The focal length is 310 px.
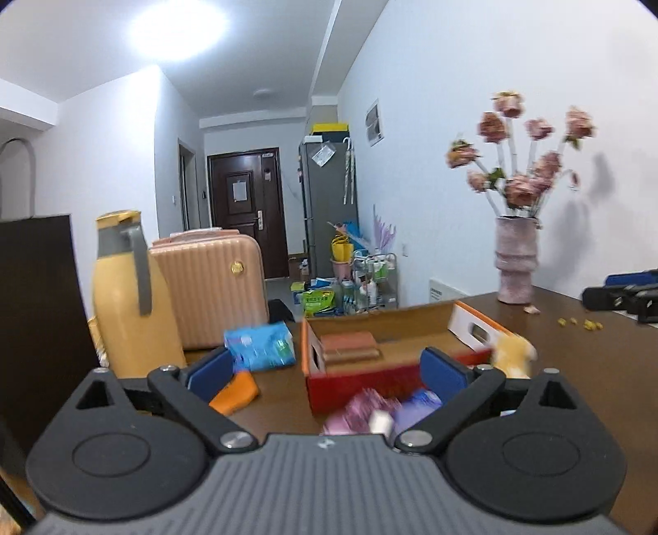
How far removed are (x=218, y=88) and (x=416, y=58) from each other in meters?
2.738

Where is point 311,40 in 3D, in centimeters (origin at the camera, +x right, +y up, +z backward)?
(-15.1, 221.9, -230.0)

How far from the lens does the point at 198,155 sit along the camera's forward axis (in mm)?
3997

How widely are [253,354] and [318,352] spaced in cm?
11.8

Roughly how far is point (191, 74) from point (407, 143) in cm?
250.9

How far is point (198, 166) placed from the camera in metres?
4.045

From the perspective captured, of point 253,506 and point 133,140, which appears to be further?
point 133,140

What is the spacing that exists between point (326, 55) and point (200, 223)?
2842 mm

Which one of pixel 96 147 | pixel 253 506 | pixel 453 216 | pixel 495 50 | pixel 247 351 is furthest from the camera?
pixel 96 147

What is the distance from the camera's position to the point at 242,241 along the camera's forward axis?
23.55 inches

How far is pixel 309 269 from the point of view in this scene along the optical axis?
3.491 meters

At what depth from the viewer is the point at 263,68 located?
9.089ft

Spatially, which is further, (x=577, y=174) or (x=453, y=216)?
(x=453, y=216)

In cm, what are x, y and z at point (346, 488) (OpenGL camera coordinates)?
(0.3, -3.8, -4.5)

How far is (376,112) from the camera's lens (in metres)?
2.185

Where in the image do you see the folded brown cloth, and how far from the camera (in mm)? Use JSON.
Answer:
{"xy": [350, 350], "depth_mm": 529}

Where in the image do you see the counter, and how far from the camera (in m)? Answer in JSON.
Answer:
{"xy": [576, 371], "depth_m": 0.373}

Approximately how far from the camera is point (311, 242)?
3247mm

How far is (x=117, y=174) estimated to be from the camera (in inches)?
89.76
